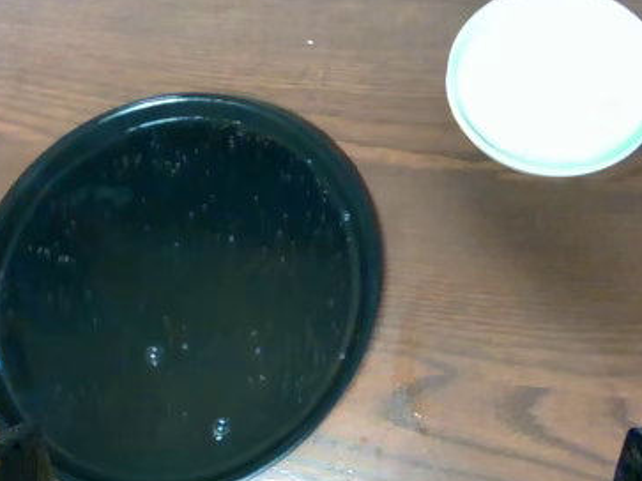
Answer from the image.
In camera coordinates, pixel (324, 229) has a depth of fifty-one centimetres.
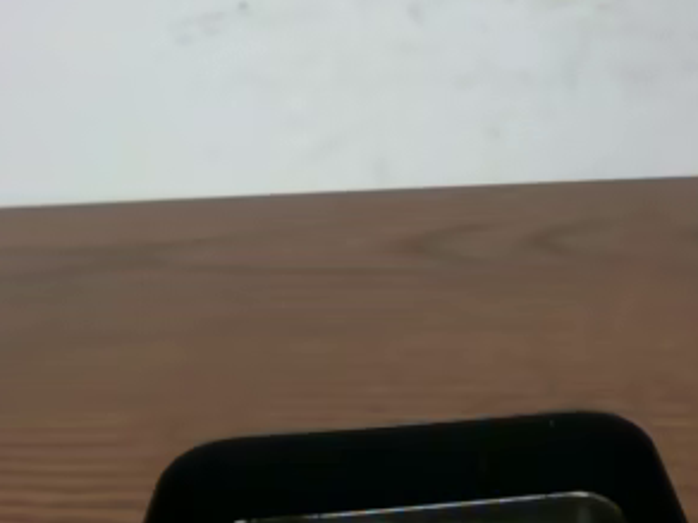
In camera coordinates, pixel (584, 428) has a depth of thirty centimetres.
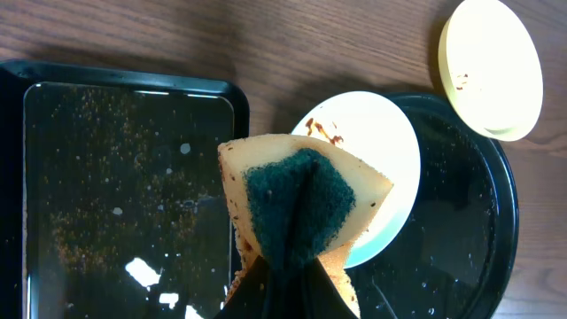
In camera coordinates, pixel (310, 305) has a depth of six centimetres.
